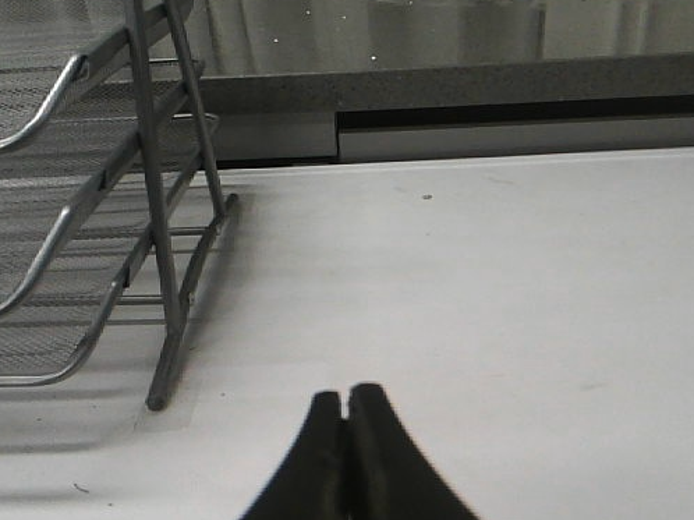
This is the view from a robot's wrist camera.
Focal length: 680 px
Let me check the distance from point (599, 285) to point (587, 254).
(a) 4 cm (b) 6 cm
(a)
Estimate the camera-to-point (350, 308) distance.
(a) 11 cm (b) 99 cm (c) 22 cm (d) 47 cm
(d)
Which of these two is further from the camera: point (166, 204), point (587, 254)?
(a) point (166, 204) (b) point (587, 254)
(b)
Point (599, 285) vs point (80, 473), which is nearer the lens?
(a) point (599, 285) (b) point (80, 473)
(b)
